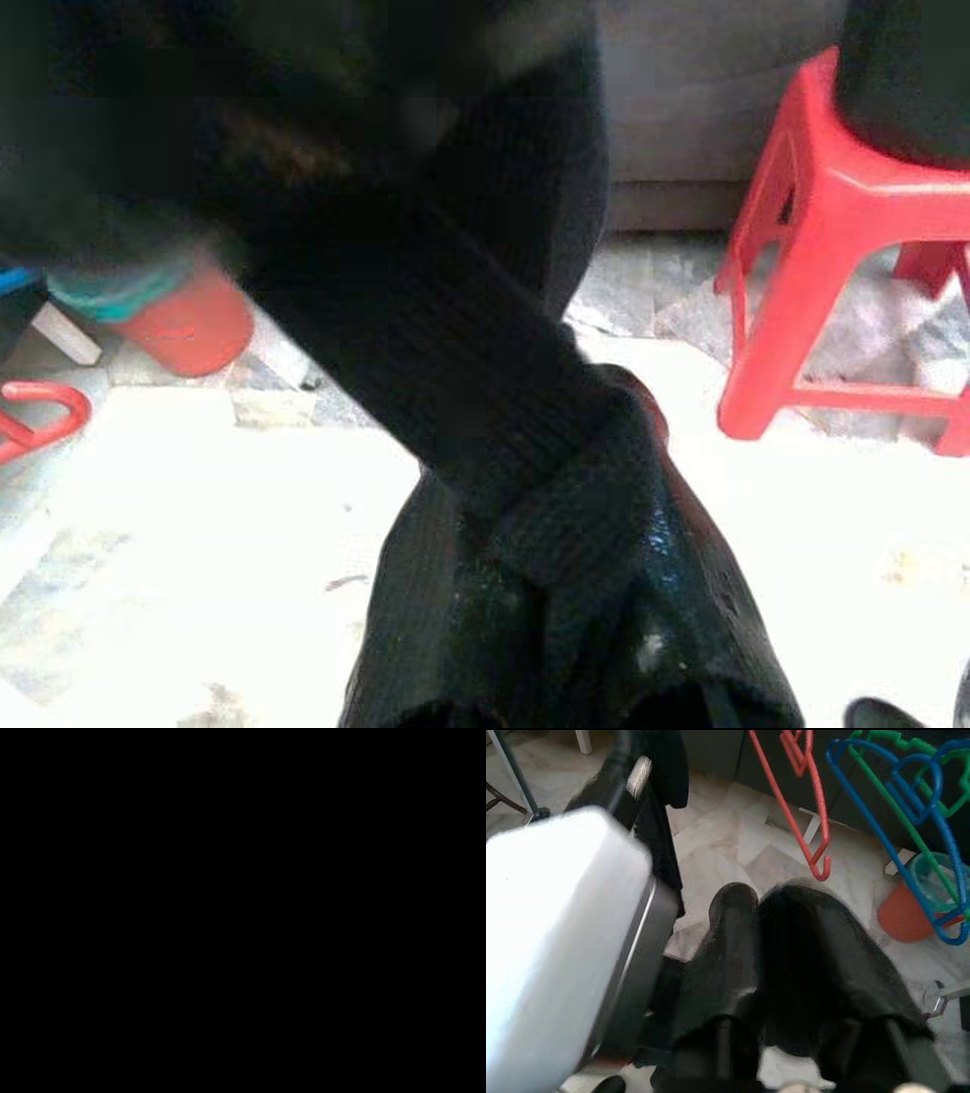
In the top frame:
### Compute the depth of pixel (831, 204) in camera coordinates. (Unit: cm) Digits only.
64.8

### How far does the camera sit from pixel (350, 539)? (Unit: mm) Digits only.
914

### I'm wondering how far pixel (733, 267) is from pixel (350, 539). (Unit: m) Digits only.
0.729

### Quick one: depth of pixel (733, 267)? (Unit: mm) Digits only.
982

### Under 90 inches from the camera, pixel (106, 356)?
yep

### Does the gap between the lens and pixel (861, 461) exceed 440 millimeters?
yep

